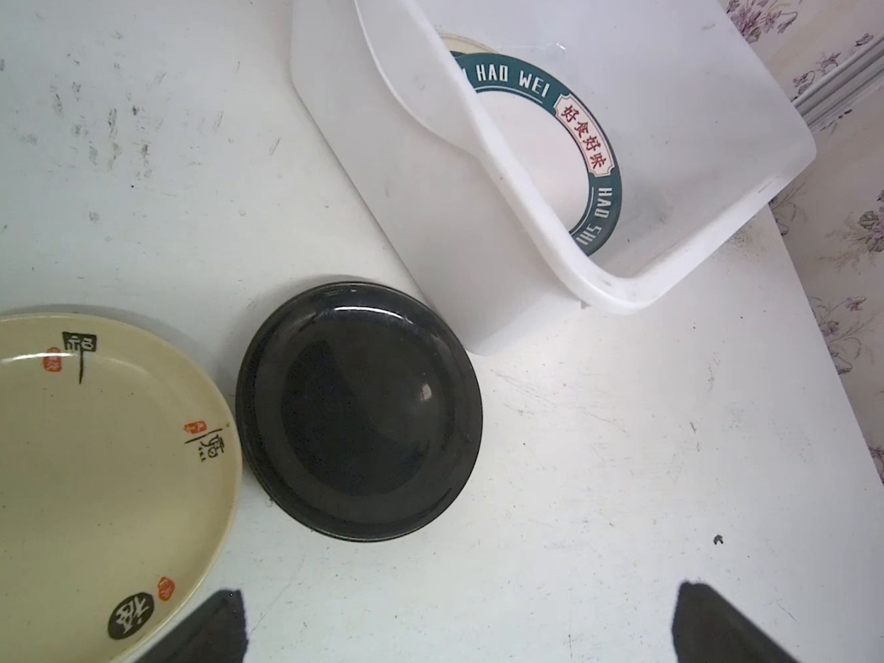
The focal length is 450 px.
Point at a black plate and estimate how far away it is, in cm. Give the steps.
Pixel: (356, 392)
Endpoints: (359, 282), (359, 540)
Apparent span = 540 - 282 = 258 px
Actual span ≈ 14.7 cm
Depth = focal length × actual span / apparent span = 450 × 14.7 / 258 = 25.6 cm
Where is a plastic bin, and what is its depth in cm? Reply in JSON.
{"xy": [633, 35], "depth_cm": 49.0}
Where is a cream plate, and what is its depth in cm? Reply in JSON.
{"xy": [43, 464], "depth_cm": 20.1}
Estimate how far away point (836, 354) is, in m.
0.693
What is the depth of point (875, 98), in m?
0.657
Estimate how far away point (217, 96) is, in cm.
30.9
